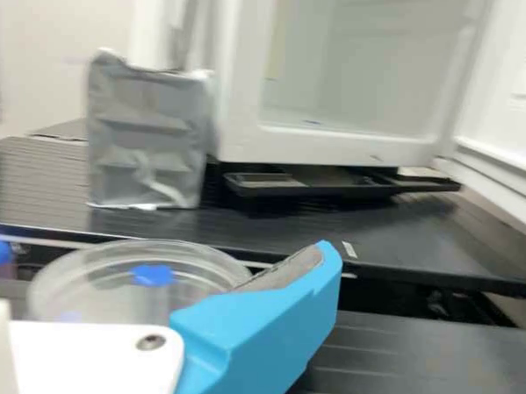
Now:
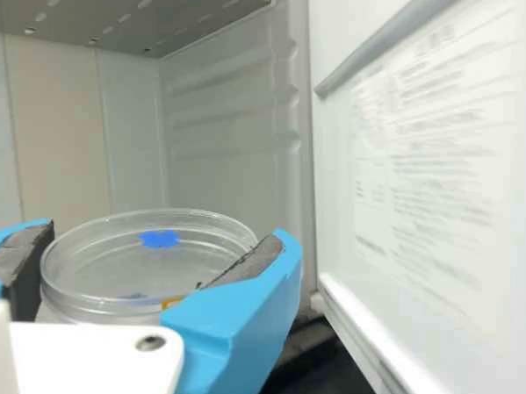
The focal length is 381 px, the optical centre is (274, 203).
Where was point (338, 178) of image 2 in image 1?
[507, 53]
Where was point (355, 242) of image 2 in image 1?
[509, 100]
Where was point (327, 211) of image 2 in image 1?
[484, 83]
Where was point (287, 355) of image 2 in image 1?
[416, 184]
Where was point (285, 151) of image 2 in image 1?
[455, 33]
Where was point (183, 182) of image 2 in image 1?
[339, 55]
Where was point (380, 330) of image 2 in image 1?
[515, 155]
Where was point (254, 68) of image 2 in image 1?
out of view
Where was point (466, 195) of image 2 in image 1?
out of view
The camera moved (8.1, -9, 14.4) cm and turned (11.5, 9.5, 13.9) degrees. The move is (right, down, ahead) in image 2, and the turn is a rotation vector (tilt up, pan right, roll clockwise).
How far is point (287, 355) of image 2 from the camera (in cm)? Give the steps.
In image 1: (416, 184)
Lens distortion: small
Corrected for the turn = (416, 184) rotated by (-11.5, -9.5, -13.9) degrees = (349, 235)
Shift in y = 235 − 355 = -120 px
Pixels from centre = 235 − 203 = 32 px
Depth = (focal length × move down − pixels from centre × move ahead) / shift = (381 × (-9) − 32 × 14.4) / (-120) = (-3429 − 460.8) / (-120) = -3889.8 / (-120) = 32.4 cm
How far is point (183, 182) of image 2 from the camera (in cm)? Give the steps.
In image 1: (339, 55)
Lens distortion: small
Corrected for the turn = (339, 55) rotated by (-11.5, -9.5, -13.9) degrees = (248, 135)
Shift in x = 248 − 183 = 65 px
Pixels from centre = 248 − 274 = -26 px
Depth = (focal length × move right − pixels from centre × move ahead) / shift = (381 × 8.1 − (-26) × 14.4) / 65 = (3086.1 − (-374.4)) / 65 = 3460.5 / 65 = 53.2 cm
